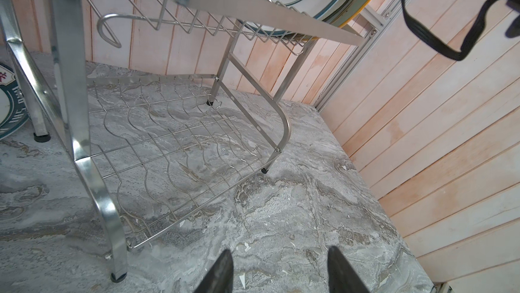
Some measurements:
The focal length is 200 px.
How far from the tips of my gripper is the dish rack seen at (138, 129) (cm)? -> Around 40.3 cm.
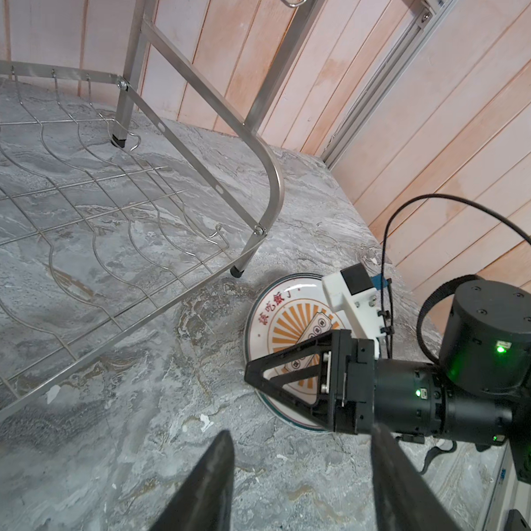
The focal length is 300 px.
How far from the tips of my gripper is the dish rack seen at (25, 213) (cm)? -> Around 33.3 cm.
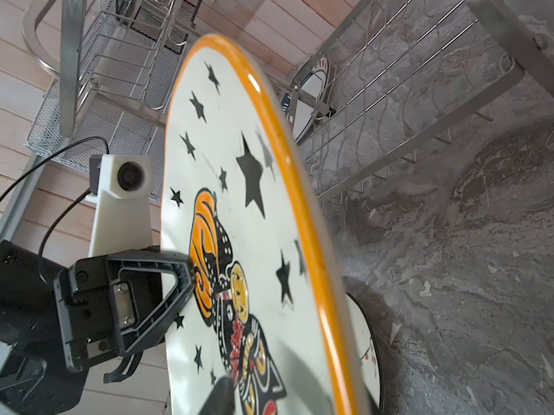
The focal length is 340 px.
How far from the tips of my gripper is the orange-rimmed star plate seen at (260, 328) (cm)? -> Around 2.4 cm.
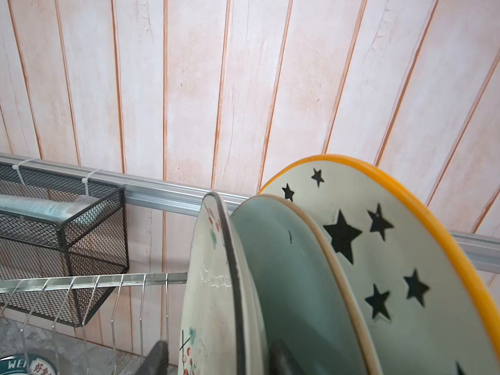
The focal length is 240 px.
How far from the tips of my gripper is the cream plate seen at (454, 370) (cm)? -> Around 7.5 cm.
